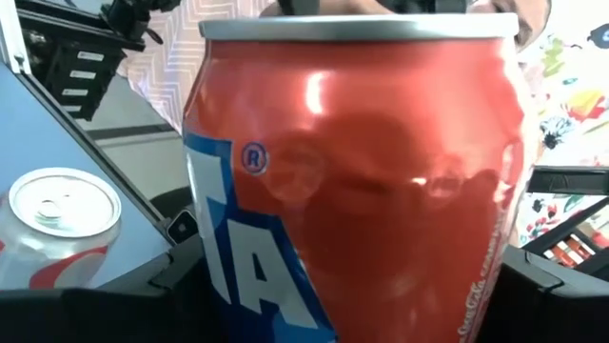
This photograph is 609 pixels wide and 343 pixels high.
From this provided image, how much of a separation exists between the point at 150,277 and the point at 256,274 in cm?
2.2

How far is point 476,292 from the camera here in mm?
62

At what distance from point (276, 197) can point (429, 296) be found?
0.035 meters

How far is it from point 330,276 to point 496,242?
0.034 m

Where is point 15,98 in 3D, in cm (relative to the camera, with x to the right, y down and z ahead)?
(-36.0, -9.2, 37.5)

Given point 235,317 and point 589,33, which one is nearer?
point 235,317

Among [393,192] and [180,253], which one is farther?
[180,253]

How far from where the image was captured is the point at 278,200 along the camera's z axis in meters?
0.056

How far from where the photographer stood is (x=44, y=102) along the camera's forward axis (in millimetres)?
397

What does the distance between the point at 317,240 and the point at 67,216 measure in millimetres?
199

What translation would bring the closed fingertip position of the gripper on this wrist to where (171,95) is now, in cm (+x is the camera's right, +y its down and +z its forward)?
(-50.2, -30.0, 99.8)

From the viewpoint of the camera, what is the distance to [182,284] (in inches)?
2.46

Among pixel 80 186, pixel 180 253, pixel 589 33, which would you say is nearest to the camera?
pixel 180 253

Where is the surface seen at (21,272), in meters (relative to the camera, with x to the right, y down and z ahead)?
(-0.169, 0.058, 0.180)

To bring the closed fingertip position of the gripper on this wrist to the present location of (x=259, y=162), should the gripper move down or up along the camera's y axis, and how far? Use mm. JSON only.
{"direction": "up", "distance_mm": 21}

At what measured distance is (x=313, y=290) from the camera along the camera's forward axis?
5.9cm

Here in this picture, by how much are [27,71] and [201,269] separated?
51.7cm

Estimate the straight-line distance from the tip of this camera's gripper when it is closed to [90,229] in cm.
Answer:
17.0

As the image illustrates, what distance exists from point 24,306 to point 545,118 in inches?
46.37

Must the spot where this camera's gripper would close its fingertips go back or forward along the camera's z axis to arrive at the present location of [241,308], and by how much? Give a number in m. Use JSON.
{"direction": "back", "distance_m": 0.045}

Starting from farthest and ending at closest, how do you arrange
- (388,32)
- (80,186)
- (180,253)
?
(80,186) → (180,253) → (388,32)

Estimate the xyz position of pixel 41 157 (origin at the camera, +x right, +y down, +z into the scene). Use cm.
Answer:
(-29.4, -1.7, 33.5)

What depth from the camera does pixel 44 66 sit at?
53.9cm

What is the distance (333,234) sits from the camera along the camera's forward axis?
55 mm

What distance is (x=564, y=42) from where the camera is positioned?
2.917ft

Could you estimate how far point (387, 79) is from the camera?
0.051m
